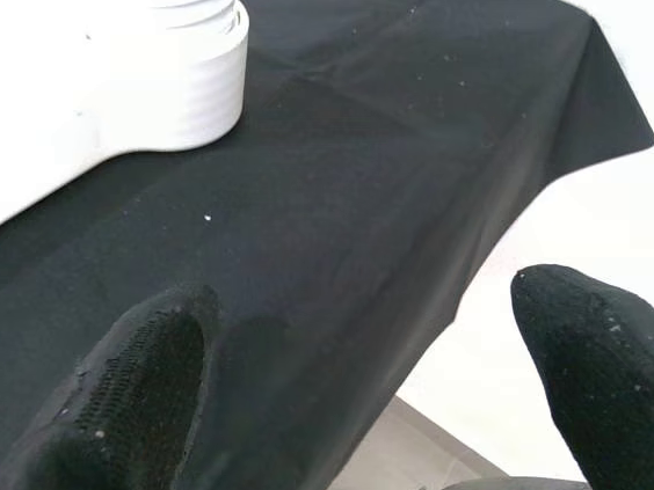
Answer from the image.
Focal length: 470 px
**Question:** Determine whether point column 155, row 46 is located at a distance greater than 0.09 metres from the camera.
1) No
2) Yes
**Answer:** 2

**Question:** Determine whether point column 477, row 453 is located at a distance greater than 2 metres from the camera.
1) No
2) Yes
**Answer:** 1

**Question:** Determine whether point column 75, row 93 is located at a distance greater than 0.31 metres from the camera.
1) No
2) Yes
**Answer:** 1

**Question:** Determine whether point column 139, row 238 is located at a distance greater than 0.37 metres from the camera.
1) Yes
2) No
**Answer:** 2

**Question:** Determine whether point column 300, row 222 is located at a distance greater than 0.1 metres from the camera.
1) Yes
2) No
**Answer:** 1

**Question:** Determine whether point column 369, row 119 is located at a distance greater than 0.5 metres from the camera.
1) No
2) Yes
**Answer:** 1

